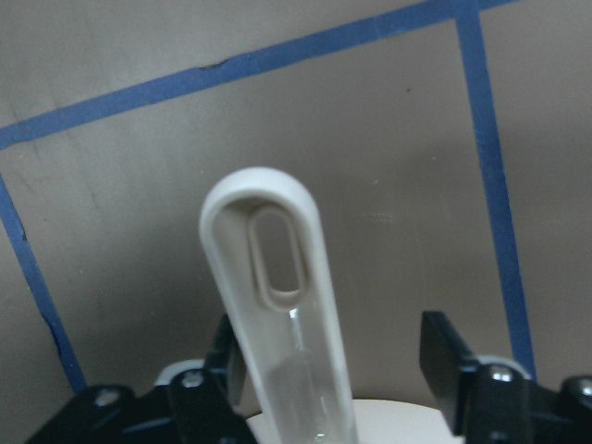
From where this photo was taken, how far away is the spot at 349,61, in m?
roughly 0.191 m
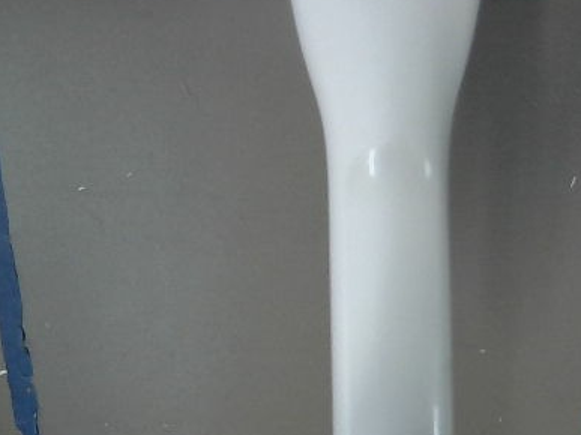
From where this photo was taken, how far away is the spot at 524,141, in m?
roughly 0.255 m
